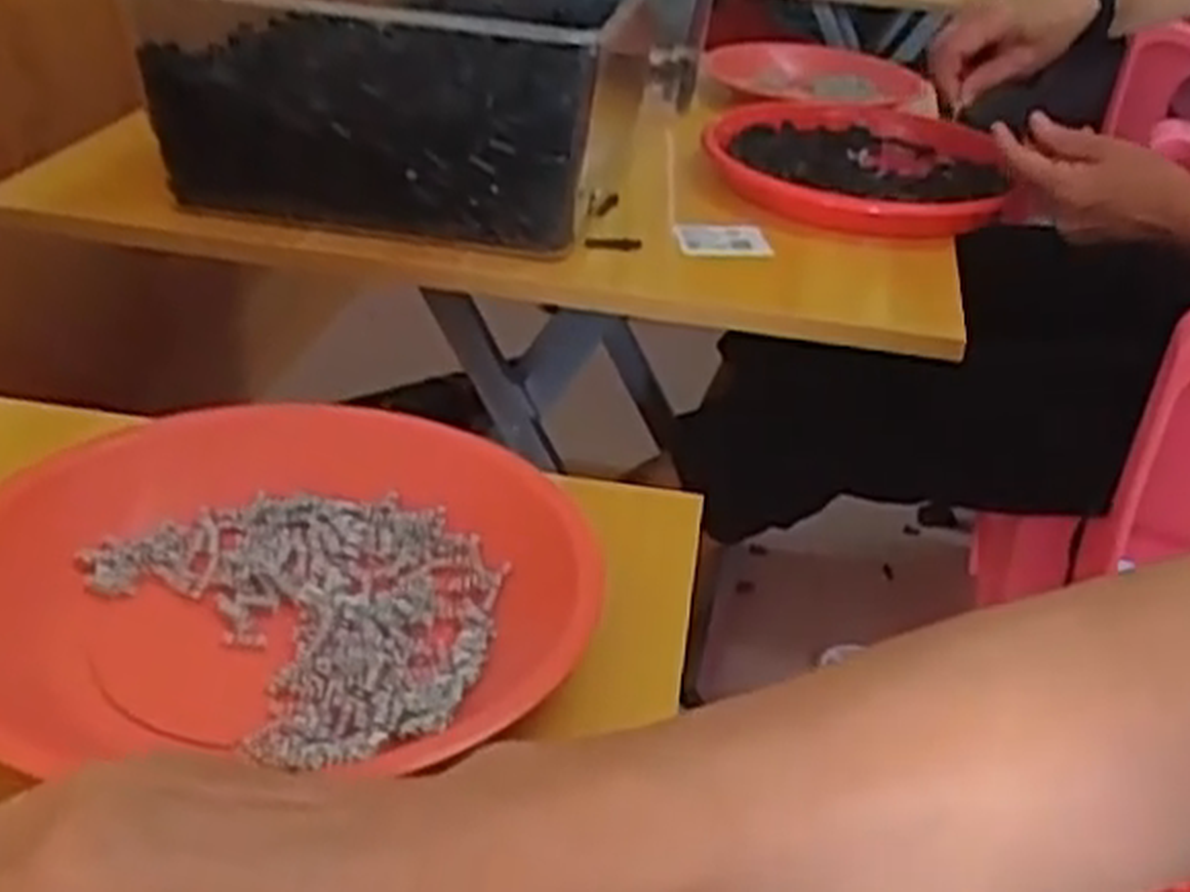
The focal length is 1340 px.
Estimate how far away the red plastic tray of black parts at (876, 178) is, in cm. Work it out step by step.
Endpoints: (712, 159), (1011, 184)
True size: about 22.4 cm
Size in the image = sqrt((1011 - 712)^2 + (184 - 159)^2) = 300 px
Depth = focal length * true size / size in the image = 1340 * 22.4 / 300 = 100.1 cm
